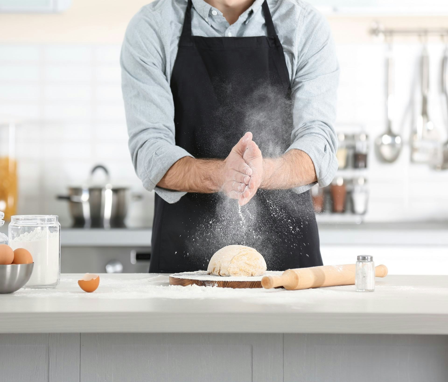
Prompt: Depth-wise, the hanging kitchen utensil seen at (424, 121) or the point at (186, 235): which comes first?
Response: The point at (186, 235).

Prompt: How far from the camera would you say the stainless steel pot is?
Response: 2.4 m.

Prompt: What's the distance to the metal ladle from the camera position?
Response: 2.7 m.

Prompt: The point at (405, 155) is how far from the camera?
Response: 2.7 m.

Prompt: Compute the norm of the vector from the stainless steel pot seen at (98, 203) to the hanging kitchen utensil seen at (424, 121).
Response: 1.1 m.

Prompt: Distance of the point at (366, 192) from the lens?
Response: 2.6 m.

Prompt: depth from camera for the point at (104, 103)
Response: 2.7 m.

